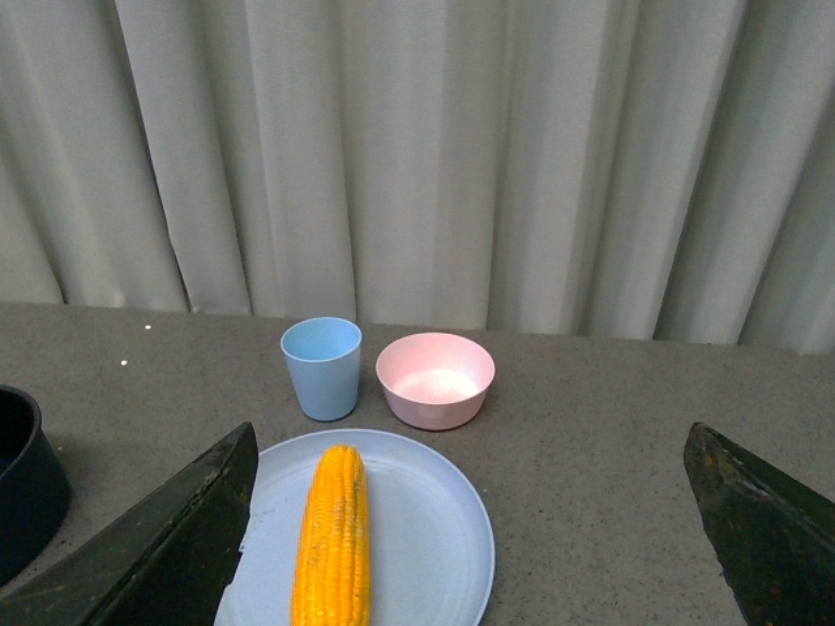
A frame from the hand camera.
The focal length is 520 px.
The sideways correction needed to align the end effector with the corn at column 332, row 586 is 6 cm left.
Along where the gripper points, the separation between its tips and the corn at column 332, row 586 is 11 cm.
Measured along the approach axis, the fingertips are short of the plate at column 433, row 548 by 17 cm.
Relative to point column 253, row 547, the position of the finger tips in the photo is higher.
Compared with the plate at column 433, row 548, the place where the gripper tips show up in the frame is higher.
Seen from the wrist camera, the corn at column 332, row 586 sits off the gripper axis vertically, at 22 cm down.
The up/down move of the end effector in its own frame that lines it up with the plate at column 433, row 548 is 27 cm down.
